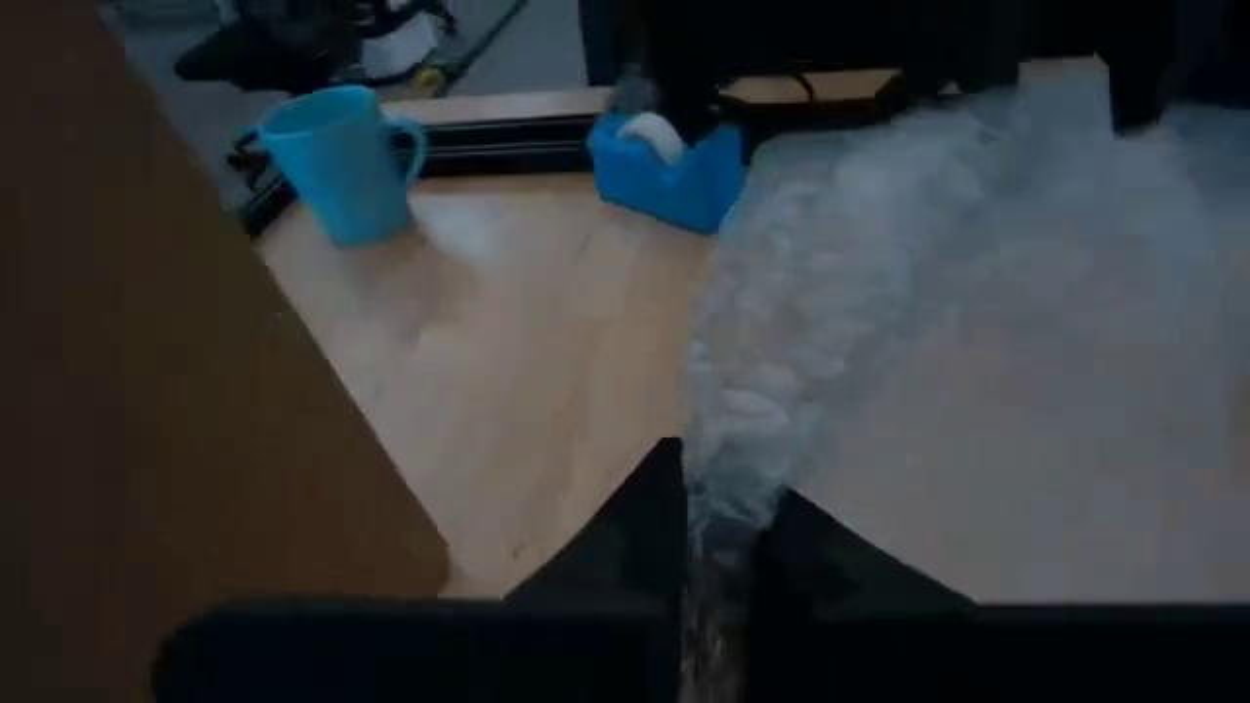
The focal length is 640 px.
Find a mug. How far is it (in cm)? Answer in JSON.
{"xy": [323, 133], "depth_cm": 43.6}
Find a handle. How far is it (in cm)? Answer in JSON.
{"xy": [401, 124], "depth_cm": 48.7}
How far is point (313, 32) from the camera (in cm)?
234.5
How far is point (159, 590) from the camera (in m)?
0.149
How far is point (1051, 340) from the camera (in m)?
0.307
